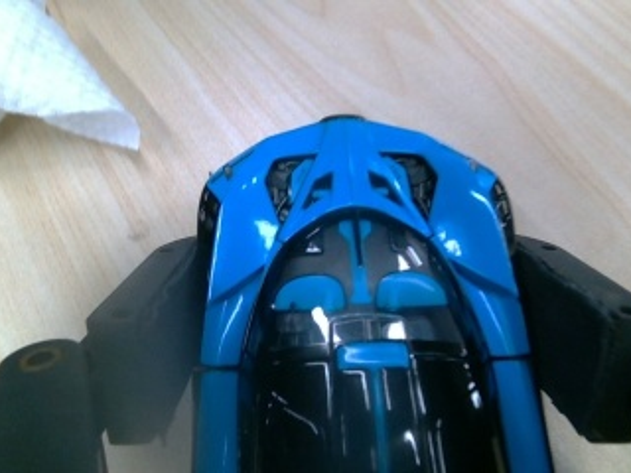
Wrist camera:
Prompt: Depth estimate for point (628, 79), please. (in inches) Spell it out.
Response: five inches

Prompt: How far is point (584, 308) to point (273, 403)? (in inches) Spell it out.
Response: two inches

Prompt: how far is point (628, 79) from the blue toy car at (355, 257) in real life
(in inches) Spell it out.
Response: five inches

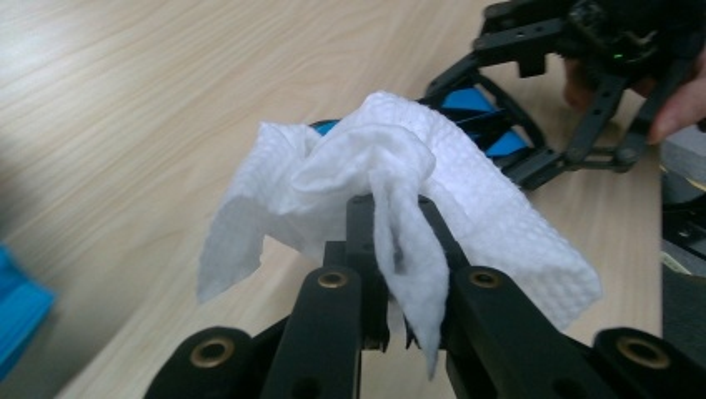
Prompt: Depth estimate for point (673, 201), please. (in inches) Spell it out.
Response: forty-five inches

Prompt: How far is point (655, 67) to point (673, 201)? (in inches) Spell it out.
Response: fifty-one inches

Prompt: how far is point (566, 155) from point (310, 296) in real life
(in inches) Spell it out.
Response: seven inches

